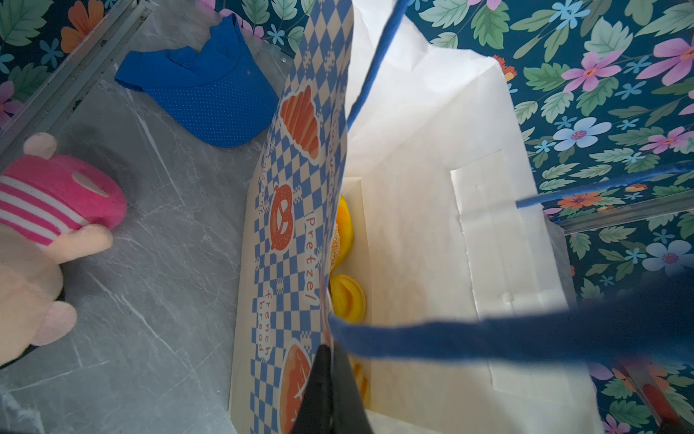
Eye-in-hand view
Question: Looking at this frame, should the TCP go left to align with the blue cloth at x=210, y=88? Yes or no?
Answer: yes

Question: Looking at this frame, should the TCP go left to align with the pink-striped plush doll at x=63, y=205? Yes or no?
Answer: yes

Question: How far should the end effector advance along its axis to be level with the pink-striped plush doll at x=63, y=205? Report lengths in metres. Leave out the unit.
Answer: 0.139

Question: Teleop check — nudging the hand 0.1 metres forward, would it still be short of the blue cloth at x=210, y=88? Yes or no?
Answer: yes

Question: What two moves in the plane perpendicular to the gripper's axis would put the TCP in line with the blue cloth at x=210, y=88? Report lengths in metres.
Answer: left 0.171 / up 0.089

